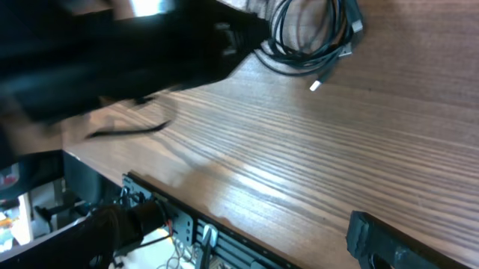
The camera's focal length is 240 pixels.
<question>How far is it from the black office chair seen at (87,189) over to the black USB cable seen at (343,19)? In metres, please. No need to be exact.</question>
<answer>1.71</answer>
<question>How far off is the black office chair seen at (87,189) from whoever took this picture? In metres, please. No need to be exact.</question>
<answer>1.52</answer>
